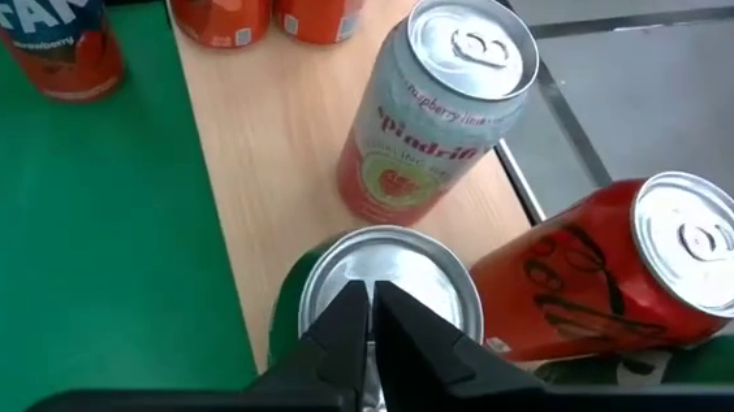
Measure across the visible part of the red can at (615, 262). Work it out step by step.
Physical span: about 6.3 cm
Endpoints: (601, 190), (632, 348)
Span in pixels = sqrt((632 - 601)^2 + (348 - 190)^2) = 161 px
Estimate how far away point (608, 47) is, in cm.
171.6
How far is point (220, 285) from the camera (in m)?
0.273
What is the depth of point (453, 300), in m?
0.119
